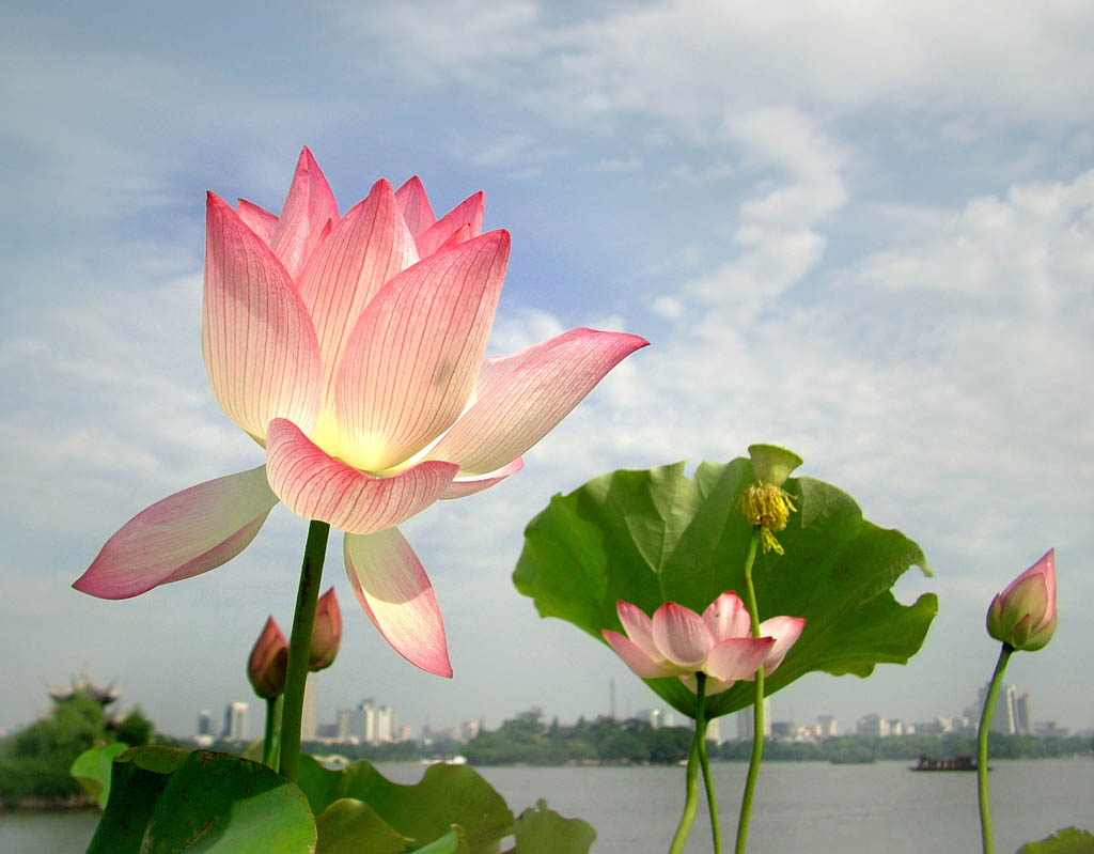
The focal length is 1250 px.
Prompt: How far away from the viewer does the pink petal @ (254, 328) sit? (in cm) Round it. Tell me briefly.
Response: Approximately 52 cm.

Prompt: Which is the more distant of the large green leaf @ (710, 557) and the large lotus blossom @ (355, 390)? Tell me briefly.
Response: I'd go with the large green leaf.

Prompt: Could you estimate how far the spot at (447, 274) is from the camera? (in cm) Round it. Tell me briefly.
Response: 51 cm or so.

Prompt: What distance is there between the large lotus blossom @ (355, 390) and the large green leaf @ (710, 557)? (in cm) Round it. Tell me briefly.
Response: Approximately 54 cm.

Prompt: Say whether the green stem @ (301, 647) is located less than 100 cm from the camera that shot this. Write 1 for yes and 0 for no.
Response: 1

